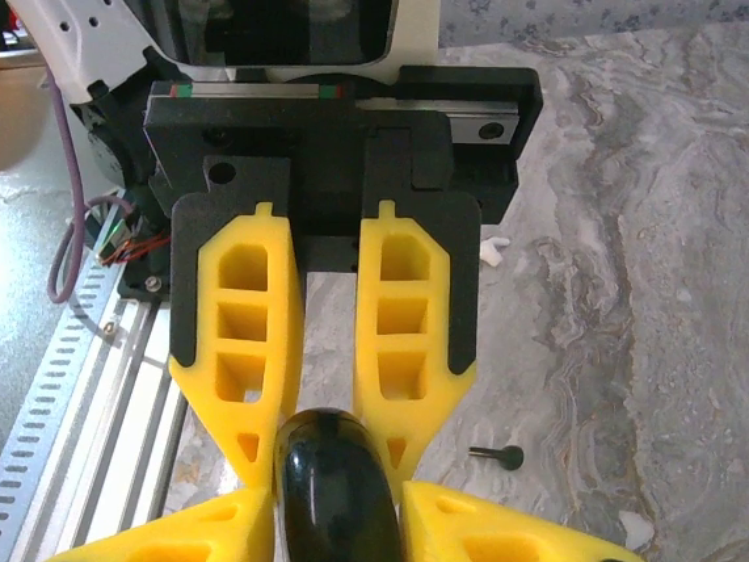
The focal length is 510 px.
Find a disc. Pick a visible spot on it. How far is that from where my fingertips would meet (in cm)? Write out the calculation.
Where the fingertips would meet: at (337, 509), depth ~ 9.4 cm
Disc: at (337, 525), depth ~ 7.8 cm
Forward = object depth - fingertip depth = 7.8 - 9.4 = -1.6 cm
Right of the fingertips ~ 0.0 cm
Down from the fingertips ~ -0.3 cm
Total distance = sqrt(forward**2 + right**2 + down**2) = sqrt((-1.6)**2 + 0.0**2 + (-0.3)**2) = 1.6 cm
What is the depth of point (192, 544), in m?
0.071
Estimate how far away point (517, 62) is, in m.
0.556
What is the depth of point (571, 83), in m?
0.524
